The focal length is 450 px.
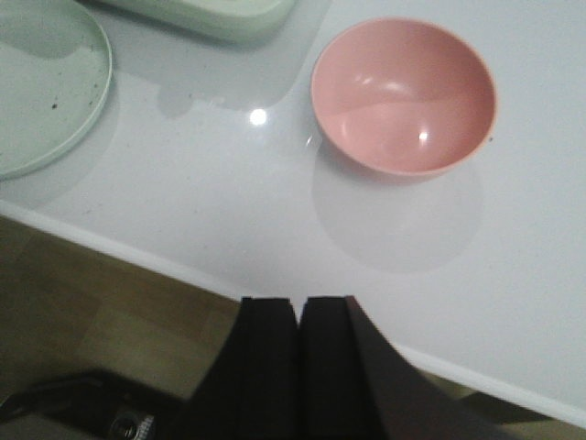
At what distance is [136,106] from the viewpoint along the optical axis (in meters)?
0.384

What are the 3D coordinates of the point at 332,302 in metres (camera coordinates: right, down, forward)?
(0.010, 0.022, 0.107)

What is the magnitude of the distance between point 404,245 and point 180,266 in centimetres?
16.9

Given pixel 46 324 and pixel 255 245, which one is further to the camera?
pixel 46 324

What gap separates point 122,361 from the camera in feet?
3.476

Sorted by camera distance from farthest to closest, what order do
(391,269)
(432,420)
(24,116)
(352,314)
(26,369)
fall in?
(26,369) → (24,116) → (391,269) → (352,314) → (432,420)

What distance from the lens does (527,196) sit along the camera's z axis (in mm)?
362

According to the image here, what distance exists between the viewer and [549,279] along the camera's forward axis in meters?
0.338

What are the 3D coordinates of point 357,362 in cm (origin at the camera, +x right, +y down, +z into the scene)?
(1.3, 2.9, 8.5)

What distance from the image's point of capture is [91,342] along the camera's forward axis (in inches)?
42.42

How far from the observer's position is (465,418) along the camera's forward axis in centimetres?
6.8

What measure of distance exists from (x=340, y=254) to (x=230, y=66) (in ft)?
0.639

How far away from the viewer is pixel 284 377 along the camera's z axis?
8.0 cm

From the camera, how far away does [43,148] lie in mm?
360

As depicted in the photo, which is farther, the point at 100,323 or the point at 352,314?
the point at 100,323

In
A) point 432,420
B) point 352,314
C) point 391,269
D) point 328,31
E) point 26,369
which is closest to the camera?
point 432,420

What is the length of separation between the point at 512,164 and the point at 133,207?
306 mm

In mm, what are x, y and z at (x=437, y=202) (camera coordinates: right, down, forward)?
(117, -6, 359)

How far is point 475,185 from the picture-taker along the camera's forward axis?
1.197ft

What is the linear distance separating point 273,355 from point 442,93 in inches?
13.29

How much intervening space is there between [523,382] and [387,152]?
0.624 feet

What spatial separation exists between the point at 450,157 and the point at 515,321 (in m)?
0.127

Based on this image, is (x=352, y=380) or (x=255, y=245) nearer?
(x=352, y=380)
